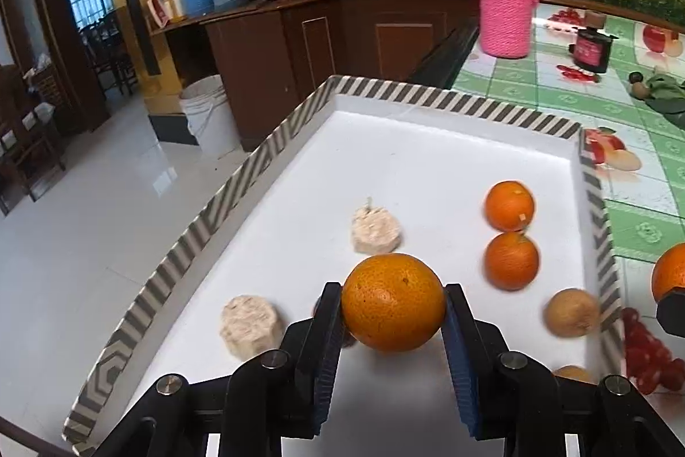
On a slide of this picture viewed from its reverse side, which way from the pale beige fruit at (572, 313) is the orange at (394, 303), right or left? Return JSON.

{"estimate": "right"}

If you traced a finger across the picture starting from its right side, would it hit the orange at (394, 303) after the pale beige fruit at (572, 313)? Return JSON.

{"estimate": "yes"}

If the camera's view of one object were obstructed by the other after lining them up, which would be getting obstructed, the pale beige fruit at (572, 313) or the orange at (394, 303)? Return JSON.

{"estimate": "the pale beige fruit"}

